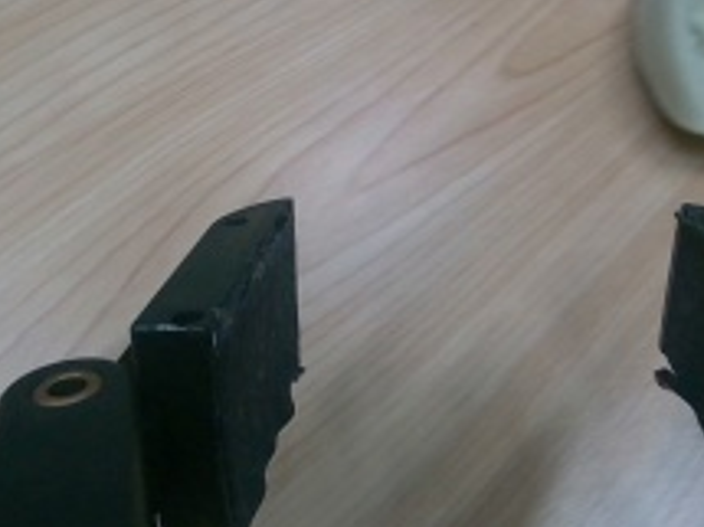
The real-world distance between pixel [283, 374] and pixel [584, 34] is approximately 13 cm.
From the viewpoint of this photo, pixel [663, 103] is 15 cm away.
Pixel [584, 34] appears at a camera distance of 17 cm.
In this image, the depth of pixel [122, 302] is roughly 13 cm.
